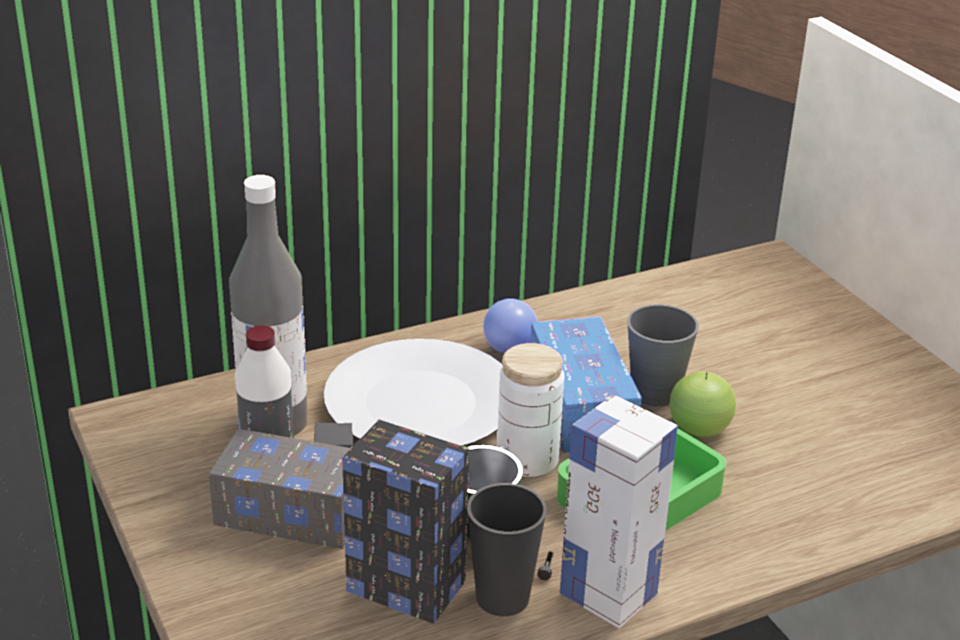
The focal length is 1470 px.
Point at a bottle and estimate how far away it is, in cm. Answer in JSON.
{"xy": [264, 386], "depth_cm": 151.0}
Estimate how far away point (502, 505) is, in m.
1.400
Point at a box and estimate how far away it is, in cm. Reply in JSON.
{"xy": [616, 509], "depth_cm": 132.5}
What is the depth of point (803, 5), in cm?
384.0
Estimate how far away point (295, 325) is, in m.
1.564
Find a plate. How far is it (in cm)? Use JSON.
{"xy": [418, 389], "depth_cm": 170.8}
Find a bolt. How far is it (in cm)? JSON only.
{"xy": [545, 569], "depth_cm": 143.6}
